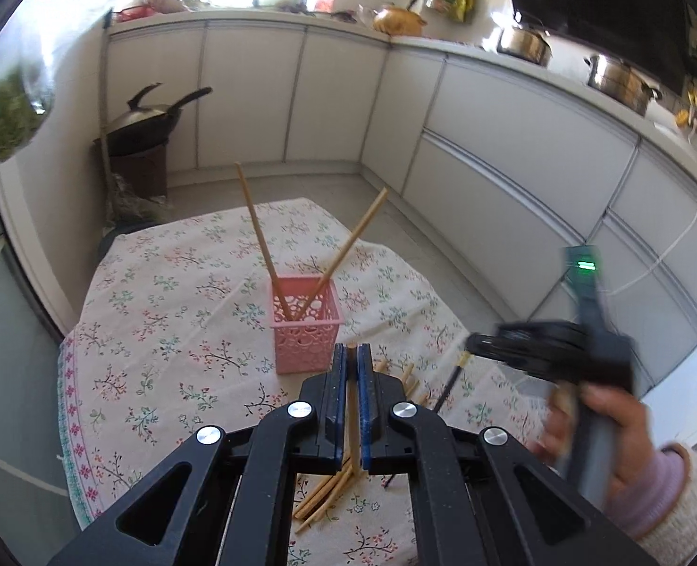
Question: Of the spot at (476, 267) and the spot at (192, 412), which sits deeper in the scene? Tell me briefly.
Answer: The spot at (476, 267).

Question: How much greater is the camera distance to the spot at (424, 153) than to the spot at (512, 400)? Tell me briefly.
Answer: Around 0.647 m deeper.

Question: If you measured straight from the spot at (192, 412) to the spot at (512, 400) with a ruler, what would you get? Answer in a sentence.
Answer: It comes to 0.438 m.

Question: Would you say the spot at (414, 358) sits under 0.3 m away from the camera? True or false?
Answer: False.

Question: Say whether the spot at (305, 507) is located less than 0.16 m from the camera that shot this. True or false?
Answer: False.

Question: Camera distance of the spot at (384, 54)? Tell me briefly.
Answer: 1.018 m from the camera.

Question: In the actual world, the spot at (424, 153) is how far from the spot at (305, 507)? Tell me briefly.
Answer: Just about 1.123 m.

Question: If you measured straight from the spot at (384, 54) to the spot at (414, 358) with a ruler, what would you get? Tell me briefly.
Answer: Somewhere around 1.310 m.

